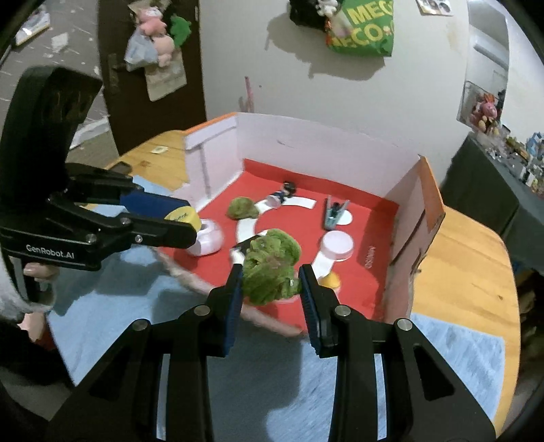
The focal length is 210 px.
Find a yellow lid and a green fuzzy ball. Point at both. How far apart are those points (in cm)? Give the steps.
Yellow lid: at (186, 214), depth ≈ 14.4 cm
Green fuzzy ball: at (269, 278), depth ≈ 10.4 cm
Gap across the image ≈ 6.9 cm
Depth gap = 14.4 - 10.4 = 4.0 cm
Straight-line distance = √(gap across the image² + depth gap²) = √(6.9² + 4.0²) = 8.0 cm
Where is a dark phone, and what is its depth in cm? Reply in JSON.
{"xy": [123, 168], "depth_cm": 39.8}
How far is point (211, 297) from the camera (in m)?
0.083
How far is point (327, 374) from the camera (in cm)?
13.6
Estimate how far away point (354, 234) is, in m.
0.251
